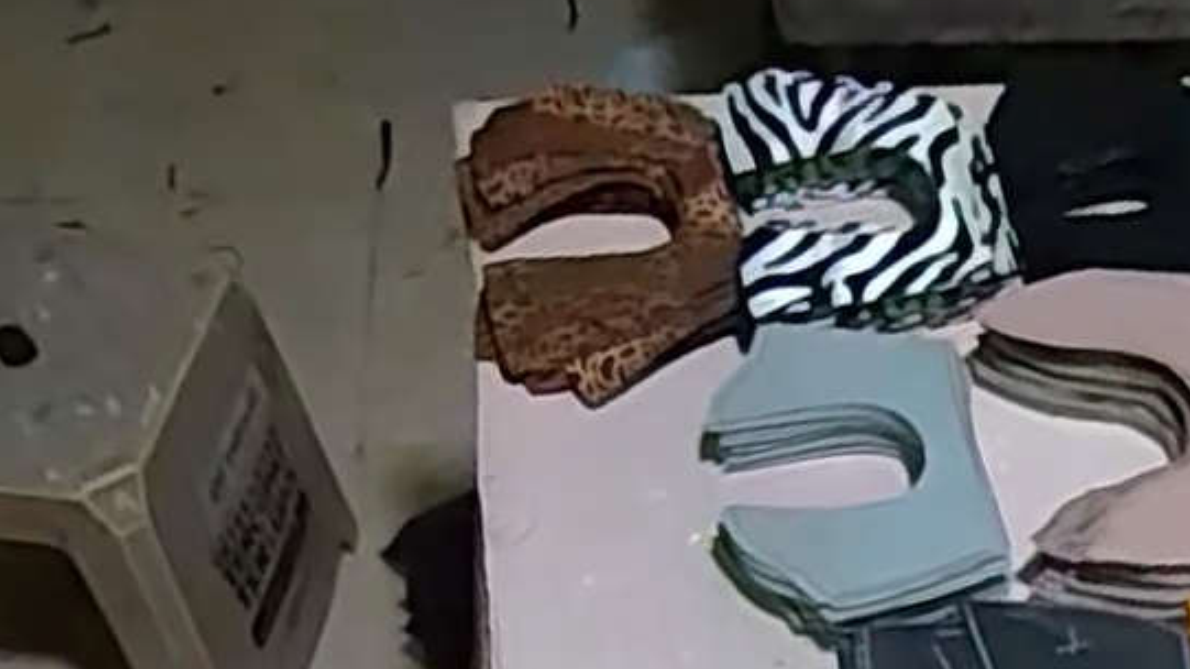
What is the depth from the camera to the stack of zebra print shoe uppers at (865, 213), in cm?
81.2
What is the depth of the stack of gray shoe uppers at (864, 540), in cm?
71.6
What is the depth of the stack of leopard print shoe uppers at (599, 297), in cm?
80.2
